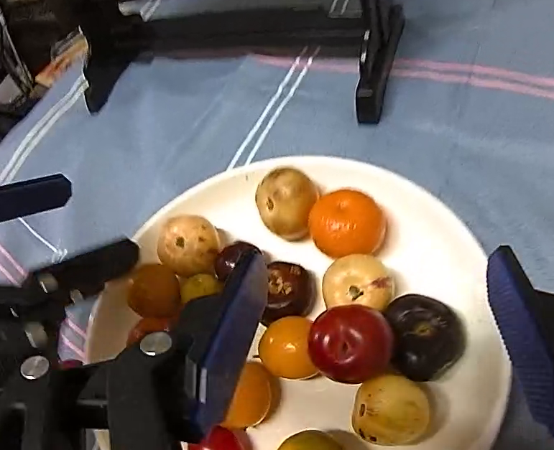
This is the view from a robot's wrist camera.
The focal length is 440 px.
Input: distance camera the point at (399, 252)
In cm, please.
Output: 26.0
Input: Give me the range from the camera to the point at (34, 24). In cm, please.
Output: 141.2
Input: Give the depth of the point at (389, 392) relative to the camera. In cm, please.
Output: 19.5
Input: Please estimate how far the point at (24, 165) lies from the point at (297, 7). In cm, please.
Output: 35.9
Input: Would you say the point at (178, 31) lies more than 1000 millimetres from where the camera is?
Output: No.
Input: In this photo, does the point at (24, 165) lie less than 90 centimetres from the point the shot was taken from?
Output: Yes.
